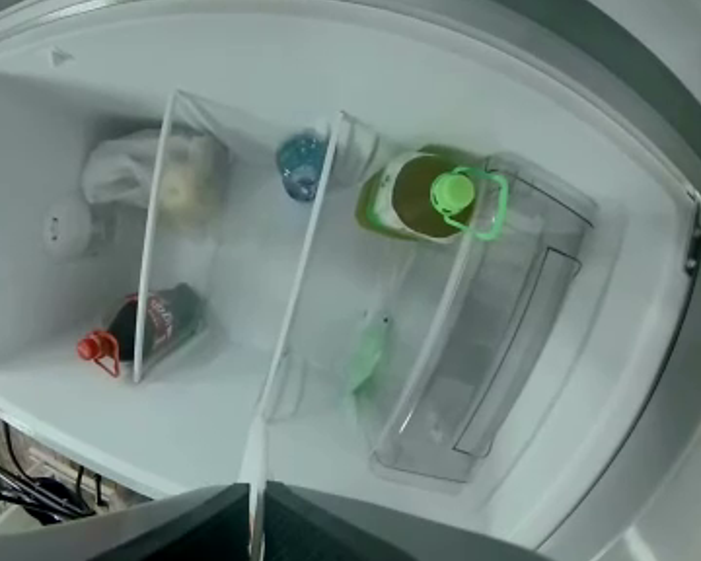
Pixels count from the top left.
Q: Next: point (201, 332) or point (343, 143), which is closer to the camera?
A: Point (343, 143)
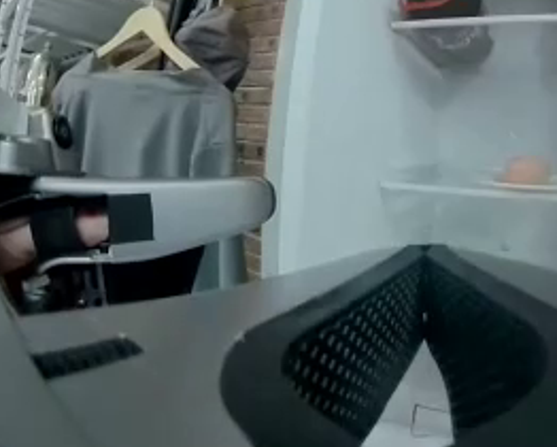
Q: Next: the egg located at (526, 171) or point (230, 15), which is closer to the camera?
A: The egg located at (526, 171)
